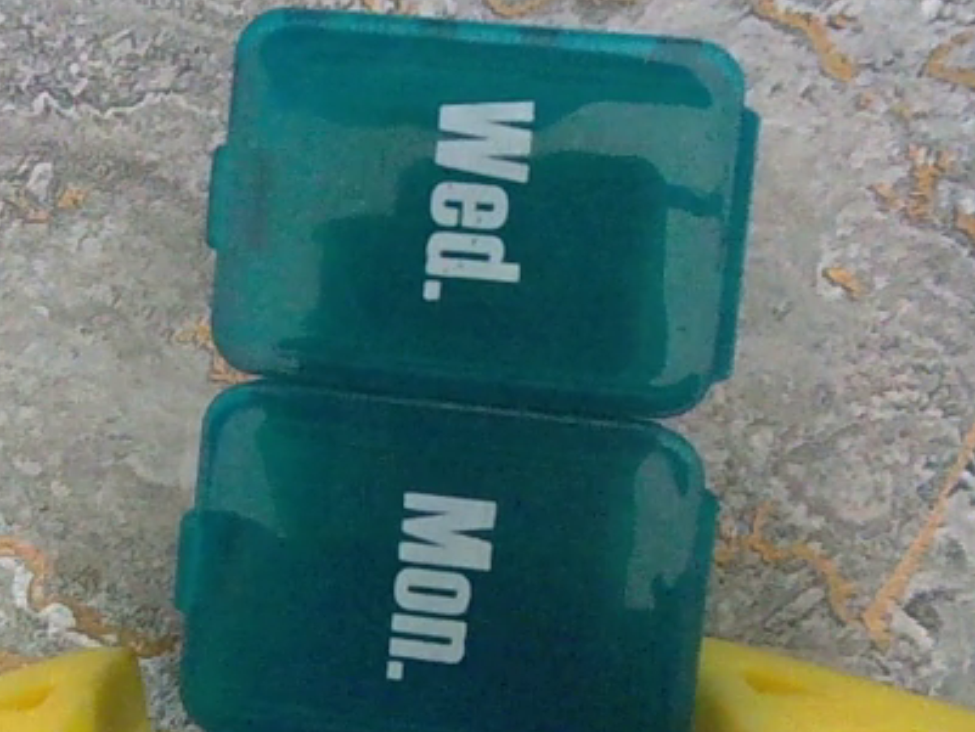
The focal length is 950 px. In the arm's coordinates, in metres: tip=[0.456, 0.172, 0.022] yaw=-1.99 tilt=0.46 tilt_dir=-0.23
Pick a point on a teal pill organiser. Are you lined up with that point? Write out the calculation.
Teal pill organiser: at (468, 210)
Where the gripper would land: (398, 686)
Error right in the image: about 0.008 m
Error up in the image: about 0.044 m
Image right, in the arm's axes = (cos(yaw), sin(yaw)) = (cos(-1.99), sin(-1.99)) = (-0.407, -0.913)
Image up, in the arm's axes = (-sin(yaw), cos(yaw)) = (0.913, -0.407)
Move = error right * image right + error up * image up = 0.008 * (-0.407, -0.913) + 0.044 * (0.913, -0.407) = (0.037, -0.025) m
Target = tip + move = (0.456, 0.172) + (0.037, -0.025) = (0.493, 0.147) m
Distance to move = sqrt(0.037^2 + (-0.025)^2) = 0.045 m
Lined up (within 0.02 m)? 0.045 >= 0.02, so no
